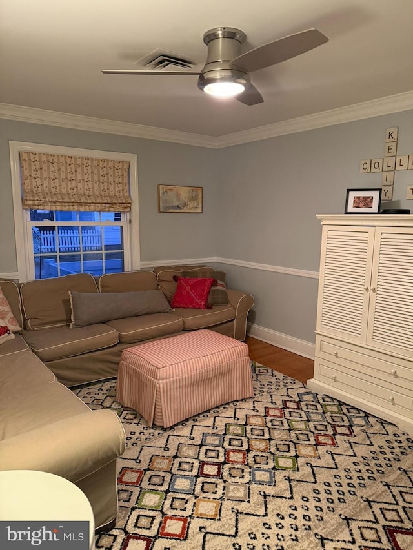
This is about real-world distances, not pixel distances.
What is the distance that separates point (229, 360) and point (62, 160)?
8.72ft

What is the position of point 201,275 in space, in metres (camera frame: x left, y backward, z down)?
(0.07, -4.55, 0.01)

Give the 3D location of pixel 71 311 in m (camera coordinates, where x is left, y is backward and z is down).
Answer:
(1.28, -3.58, 0.34)

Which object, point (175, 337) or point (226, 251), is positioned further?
point (226, 251)

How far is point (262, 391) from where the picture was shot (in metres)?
3.28

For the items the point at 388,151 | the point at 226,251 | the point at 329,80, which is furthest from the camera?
the point at 226,251

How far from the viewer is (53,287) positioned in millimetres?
3658

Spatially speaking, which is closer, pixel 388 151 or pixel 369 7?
pixel 369 7

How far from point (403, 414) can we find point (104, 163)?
12.1 feet

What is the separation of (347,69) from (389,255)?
132cm

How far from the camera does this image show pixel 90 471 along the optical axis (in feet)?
5.42

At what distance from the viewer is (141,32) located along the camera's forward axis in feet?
6.68

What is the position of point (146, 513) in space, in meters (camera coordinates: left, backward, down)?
(0.31, -1.95, 1.24)

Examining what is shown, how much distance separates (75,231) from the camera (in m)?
4.16

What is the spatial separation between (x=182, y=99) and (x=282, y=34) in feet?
4.24

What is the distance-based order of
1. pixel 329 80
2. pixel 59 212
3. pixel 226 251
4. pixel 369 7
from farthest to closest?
pixel 226 251, pixel 59 212, pixel 329 80, pixel 369 7

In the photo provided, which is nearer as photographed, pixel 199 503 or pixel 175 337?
pixel 199 503

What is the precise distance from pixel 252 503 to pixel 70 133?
12.1 ft

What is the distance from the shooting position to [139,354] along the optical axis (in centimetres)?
286

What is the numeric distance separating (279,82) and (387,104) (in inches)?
41.9

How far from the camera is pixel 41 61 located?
2.43 metres

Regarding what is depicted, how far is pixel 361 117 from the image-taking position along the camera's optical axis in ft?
11.3

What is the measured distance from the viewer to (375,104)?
10.7 feet
